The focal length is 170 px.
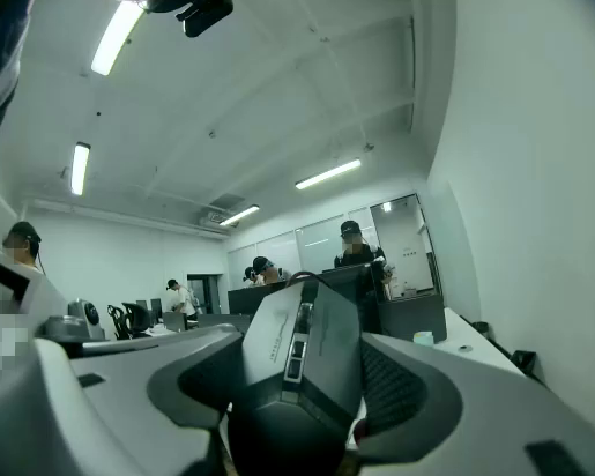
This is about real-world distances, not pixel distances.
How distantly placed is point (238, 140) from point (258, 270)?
2.22 meters

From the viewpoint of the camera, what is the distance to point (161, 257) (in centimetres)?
372.3

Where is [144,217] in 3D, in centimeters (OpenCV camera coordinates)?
(-318.1, -47.1, 301.1)

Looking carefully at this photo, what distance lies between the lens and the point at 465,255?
1.72 m

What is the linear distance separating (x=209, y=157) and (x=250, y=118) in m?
1.12

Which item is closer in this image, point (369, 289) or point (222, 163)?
point (369, 289)

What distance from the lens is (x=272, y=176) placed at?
385.0 cm

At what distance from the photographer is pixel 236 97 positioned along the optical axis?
1.89 meters

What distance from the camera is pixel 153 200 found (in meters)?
3.60

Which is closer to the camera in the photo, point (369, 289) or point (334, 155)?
point (369, 289)

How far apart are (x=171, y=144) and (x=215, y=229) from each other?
8.814 feet

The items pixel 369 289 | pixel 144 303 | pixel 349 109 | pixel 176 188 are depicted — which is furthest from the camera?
pixel 176 188

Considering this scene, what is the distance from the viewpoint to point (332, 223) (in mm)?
3430

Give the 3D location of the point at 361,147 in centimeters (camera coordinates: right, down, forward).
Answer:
(125.6, -184.2, 320.5)

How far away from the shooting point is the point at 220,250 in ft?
16.54

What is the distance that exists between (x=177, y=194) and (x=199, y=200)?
0.57 metres

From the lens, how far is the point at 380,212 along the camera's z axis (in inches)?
127.71

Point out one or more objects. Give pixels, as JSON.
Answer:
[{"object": "mouse", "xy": [303, 364]}]
